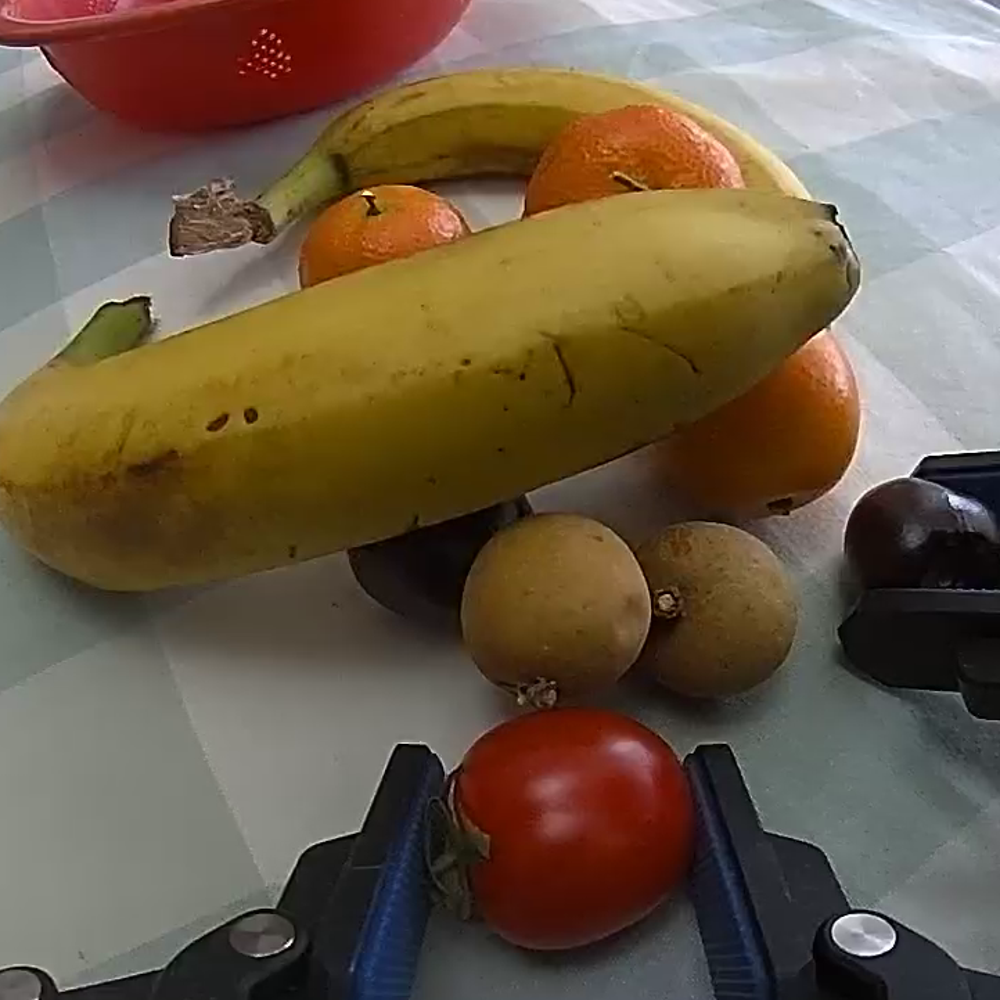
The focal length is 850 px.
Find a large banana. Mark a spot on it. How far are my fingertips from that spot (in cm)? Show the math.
Where the fingertips would meet: at (557, 771), depth ~ 13.1 cm
Large banana: at (407, 403), depth ~ 10.0 cm
Ahead = object depth - fingertip depth = 10.0 - 13.1 = -3.1 cm
Right of the fingertips ~ -1.8 cm
Down from the fingertips ~ -5.2 cm
Total distance = sqrt(ahead**2 + right**2 + down**2) = sqrt((-3.1)**2 + (-1.8)**2 + (-5.2)**2) = 6.3 cm
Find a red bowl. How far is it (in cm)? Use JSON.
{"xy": [269, 2], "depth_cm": 17.1}
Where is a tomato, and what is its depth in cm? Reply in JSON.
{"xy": [574, 828], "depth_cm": 9.5}
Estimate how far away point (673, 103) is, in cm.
19.0
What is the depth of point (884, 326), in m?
0.186
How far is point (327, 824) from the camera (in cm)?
12.2
